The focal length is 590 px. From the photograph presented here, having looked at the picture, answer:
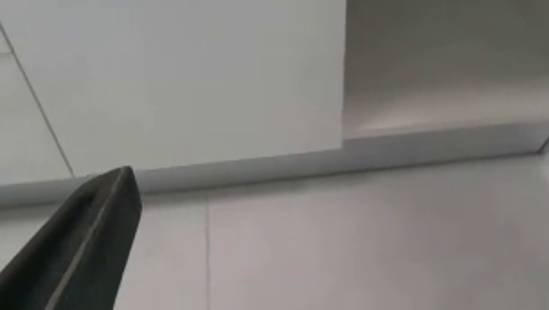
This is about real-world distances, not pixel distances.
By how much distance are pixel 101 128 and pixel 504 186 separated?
2.031 ft

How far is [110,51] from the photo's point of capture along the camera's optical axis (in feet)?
2.296

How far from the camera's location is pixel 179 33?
0.694 meters

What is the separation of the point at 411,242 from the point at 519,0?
463 mm

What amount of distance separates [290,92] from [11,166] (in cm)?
38.6

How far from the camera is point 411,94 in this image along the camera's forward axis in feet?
2.962

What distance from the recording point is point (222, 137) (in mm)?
814

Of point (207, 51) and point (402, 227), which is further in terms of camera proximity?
point (402, 227)

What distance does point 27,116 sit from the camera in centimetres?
75.3

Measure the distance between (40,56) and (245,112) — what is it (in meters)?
0.250

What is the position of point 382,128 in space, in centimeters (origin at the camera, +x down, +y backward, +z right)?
(-3.7, -86.0, 15.6)

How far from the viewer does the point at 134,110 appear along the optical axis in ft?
2.511

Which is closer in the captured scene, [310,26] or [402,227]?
[310,26]

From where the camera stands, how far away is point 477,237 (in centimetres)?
87.0

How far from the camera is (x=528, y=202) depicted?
2.986 feet

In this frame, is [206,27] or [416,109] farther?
[416,109]

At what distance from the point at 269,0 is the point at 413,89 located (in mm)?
326

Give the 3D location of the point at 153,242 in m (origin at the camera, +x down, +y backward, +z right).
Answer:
(0.131, -0.887, -0.181)

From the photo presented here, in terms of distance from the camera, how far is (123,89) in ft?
2.431

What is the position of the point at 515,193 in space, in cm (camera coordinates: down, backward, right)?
(6.2, -92.6, 38.6)

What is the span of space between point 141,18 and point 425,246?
19.79 inches
